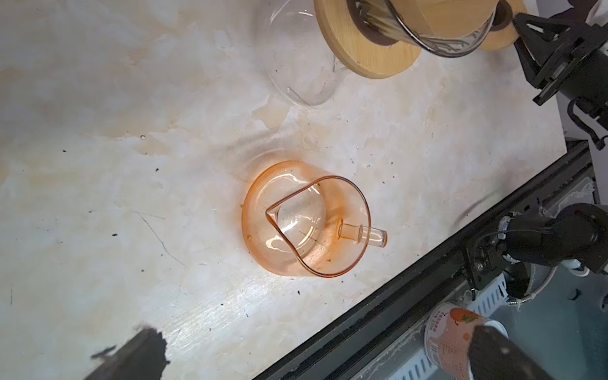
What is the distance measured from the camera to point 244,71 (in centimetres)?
31.1

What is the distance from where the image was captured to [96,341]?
0.867 ft

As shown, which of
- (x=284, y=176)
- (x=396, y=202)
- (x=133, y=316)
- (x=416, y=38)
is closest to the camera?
(x=416, y=38)

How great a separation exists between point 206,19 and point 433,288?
39.6cm

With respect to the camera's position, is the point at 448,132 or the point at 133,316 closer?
the point at 133,316

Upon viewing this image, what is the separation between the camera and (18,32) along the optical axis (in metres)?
0.235

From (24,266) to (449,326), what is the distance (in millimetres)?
415

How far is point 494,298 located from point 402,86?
0.325m

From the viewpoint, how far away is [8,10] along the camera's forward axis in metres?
0.232

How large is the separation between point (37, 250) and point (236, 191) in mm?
151

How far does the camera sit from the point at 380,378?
1.270 feet

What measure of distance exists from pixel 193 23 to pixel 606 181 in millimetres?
791

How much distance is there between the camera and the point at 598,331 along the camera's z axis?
0.629 m

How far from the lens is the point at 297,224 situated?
0.339 meters

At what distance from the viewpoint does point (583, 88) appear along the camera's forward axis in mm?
365

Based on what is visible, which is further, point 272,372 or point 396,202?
point 396,202

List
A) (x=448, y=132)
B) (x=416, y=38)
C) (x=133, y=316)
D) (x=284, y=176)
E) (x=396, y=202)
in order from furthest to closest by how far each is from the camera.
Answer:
1. (x=448, y=132)
2. (x=396, y=202)
3. (x=284, y=176)
4. (x=133, y=316)
5. (x=416, y=38)

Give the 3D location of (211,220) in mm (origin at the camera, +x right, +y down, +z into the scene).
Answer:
(-84, 25, 301)

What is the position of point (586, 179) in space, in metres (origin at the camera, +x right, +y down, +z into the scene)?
(0.558, -0.021, 0.618)

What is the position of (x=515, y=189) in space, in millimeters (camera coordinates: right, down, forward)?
(342, -3, 514)

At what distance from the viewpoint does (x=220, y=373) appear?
1.012ft

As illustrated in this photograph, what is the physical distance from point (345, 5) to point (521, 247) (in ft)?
1.339

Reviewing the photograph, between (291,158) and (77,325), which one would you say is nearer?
(77,325)
